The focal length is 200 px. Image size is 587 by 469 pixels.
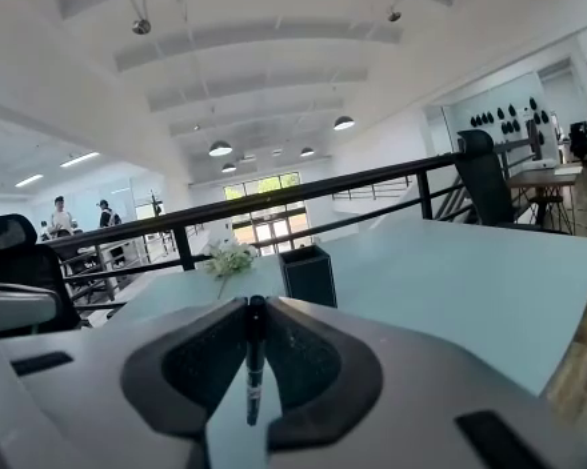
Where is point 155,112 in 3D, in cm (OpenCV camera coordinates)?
(-320.3, -282.0, 348.7)

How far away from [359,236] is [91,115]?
363.2 cm

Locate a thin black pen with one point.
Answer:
(254, 356)

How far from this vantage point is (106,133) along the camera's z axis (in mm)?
2079

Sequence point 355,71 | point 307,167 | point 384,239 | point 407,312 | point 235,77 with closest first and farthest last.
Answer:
point 407,312 < point 384,239 < point 235,77 < point 355,71 < point 307,167

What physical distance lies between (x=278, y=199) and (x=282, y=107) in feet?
18.135

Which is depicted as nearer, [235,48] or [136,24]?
[136,24]

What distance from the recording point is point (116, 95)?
221.5 cm

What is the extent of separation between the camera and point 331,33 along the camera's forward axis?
277.0 centimetres

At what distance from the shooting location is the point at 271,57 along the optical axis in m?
3.215

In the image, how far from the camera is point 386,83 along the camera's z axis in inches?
165.52

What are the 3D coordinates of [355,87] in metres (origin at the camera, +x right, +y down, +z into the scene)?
(2.027, -4.251, 5.044)

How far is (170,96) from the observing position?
132.72 inches

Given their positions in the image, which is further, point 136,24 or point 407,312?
point 136,24

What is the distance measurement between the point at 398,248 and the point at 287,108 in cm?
591.0

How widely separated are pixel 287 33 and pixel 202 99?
2485 millimetres

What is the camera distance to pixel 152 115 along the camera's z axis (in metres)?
3.557

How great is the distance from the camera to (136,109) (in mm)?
2952
